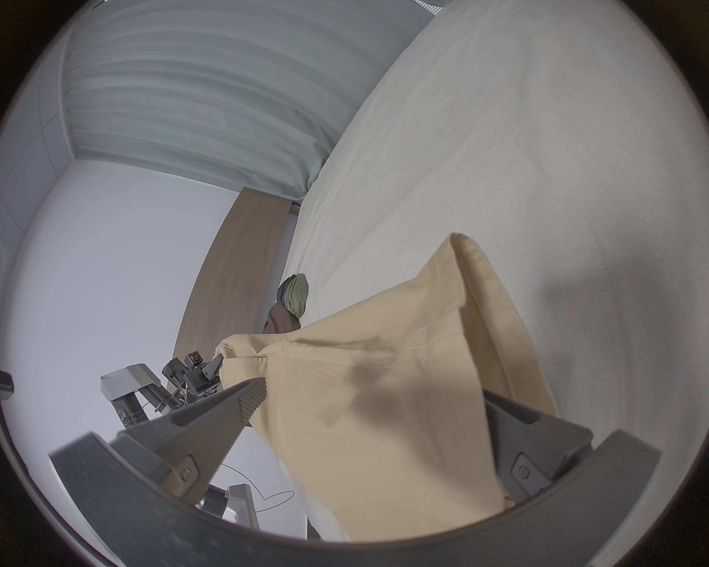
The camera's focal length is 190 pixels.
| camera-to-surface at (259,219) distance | 46.5 inches |
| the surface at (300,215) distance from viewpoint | 45.3 inches |
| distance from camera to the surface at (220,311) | 34.7 inches |
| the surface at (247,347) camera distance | 10.9 inches |
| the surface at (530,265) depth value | 3.2 inches |
